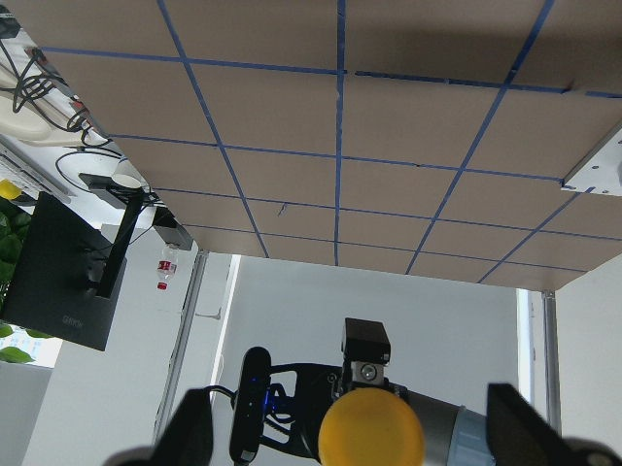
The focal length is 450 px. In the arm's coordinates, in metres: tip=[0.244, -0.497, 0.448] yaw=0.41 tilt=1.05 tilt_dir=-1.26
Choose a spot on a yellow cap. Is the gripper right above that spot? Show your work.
Yellow cap: at (371, 433)
Spot straight below the gripper: above the picture
Gap right in the picture ≈ 0.021 m
Gap up in the picture ≈ -0.112 m
Picture right, in the arm's axes = (cos(yaw), sin(yaw)) = (cos(0.41), sin(0.41)) = (0.917, 0.399)
Picture up, in the arm's axes = (-sin(yaw), cos(yaw)) = (-0.399, 0.917)
Move = gap right × picture right + gap up × picture up = 0.021 × (0.917, 0.399) + (-0.112) × (-0.399, 0.917) = (0.064, -0.094) m
Goal = tip + move = (0.244, -0.497) + (0.064, -0.094) = (0.308, -0.591) m
Length of the move = √(0.064² + (-0.094)²) = 0.114 m
Lined up (within 0.02 m)? 0.114 ≥ 0.02, so no
